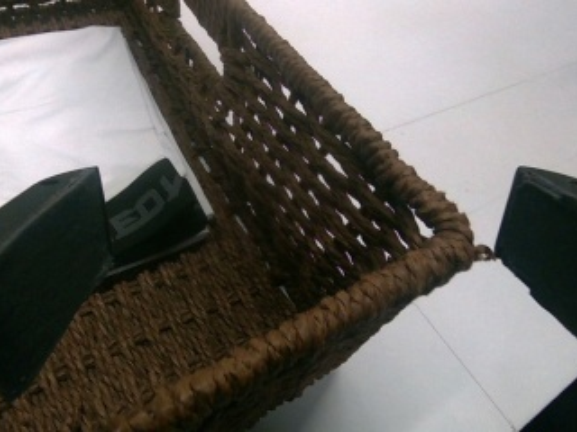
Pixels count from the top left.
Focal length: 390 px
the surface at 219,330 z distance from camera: 19 centimetres.
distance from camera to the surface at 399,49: 39 centimetres.
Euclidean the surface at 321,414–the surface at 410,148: 21 centimetres.
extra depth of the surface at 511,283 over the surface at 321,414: 6 centimetres.
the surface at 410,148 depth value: 31 centimetres.
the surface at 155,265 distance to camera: 21 centimetres.
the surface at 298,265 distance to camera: 19 centimetres.
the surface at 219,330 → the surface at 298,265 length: 5 centimetres.
